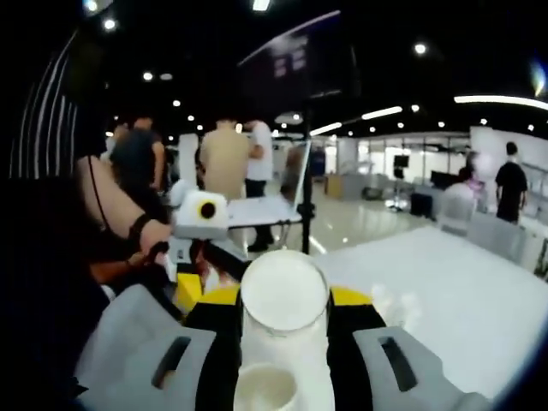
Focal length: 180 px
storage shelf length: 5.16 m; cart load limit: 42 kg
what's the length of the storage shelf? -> 5.16 m
How far are the spot located at (283, 306) and the spot at (218, 305) from each other, in m? Use a full sentence. -> The actual distance between the spot located at (283, 306) and the spot at (218, 305) is close to 0.04 m.
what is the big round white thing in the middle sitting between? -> it's between the two grey gripper fingers.
How far away does the spot at (425, 116) sit from the point where this was shot, in m? Use a full sentence. -> From where the picture was taken, the spot at (425, 116) is about 3.51 m away.
Find the distance between the spot located at (283, 306) and the camera. (in m) Use a full sentence. -> Along the camera's viewing axis, the spot located at (283, 306) is 0.09 m out.
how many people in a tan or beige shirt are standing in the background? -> there is one person in a tan shirt.
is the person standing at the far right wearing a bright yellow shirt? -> no, the person at the far right is wearing a black shirt.
